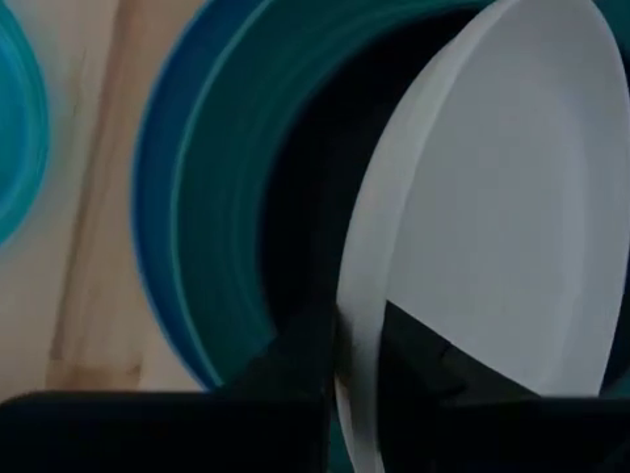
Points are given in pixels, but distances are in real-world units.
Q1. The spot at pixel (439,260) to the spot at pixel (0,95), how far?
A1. 20.4cm.

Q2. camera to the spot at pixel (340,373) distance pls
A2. 8.9cm.

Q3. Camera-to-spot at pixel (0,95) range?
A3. 19.1cm.

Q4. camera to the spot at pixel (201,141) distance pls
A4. 16.5cm.

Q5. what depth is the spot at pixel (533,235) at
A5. 17.1cm.

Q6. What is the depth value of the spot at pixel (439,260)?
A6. 14.2cm.

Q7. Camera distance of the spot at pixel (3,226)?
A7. 20.0cm.

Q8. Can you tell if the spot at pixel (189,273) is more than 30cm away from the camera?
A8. No.

